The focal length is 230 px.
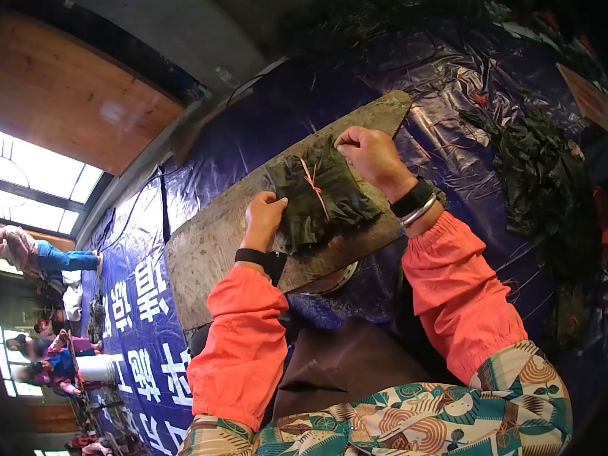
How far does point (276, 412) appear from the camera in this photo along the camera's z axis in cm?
28.2

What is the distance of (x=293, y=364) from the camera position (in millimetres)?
409

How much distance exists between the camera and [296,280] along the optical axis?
1.479ft

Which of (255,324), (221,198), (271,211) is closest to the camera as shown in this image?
(255,324)

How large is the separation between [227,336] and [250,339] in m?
0.032

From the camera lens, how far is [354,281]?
0.783 m

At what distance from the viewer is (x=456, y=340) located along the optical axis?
0.700ft

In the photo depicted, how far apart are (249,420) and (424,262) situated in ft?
0.955

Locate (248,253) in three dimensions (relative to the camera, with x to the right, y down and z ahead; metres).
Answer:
(-0.090, 0.041, 0.370)

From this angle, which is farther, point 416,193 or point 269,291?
point 269,291

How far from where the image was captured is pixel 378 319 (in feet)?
2.352

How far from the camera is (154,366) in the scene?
1.124 m

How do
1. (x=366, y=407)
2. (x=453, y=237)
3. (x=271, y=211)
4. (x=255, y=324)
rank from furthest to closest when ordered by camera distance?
(x=271, y=211) > (x=255, y=324) > (x=453, y=237) > (x=366, y=407)

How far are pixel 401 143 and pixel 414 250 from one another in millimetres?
659

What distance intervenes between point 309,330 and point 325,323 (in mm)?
265

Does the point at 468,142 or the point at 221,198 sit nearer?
the point at 221,198

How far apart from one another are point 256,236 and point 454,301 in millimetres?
310

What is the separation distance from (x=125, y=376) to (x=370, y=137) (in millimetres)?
2338

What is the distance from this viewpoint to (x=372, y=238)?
0.410m

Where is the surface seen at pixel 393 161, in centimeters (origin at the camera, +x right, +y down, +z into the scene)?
(11.8, -8.6, 28.2)

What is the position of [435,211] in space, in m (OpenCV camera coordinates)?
(0.172, -0.022, 0.269)

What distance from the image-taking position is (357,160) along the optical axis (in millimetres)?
308

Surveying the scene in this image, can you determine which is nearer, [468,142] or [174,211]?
[468,142]
